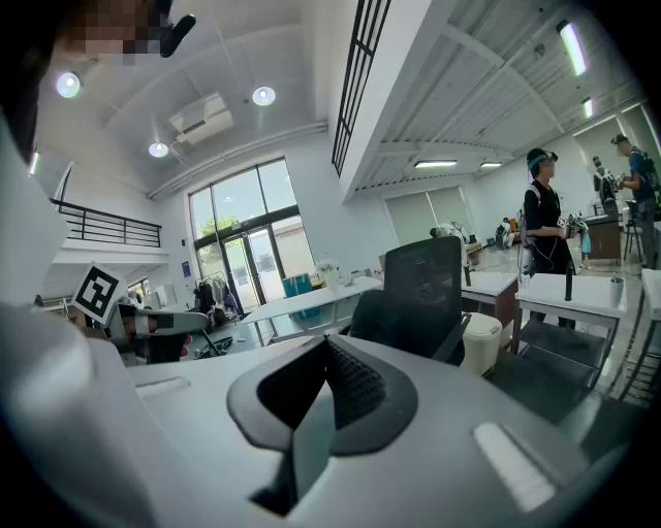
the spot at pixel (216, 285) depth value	3.90 meters
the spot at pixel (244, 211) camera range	4.32 meters
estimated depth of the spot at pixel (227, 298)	4.11 meters
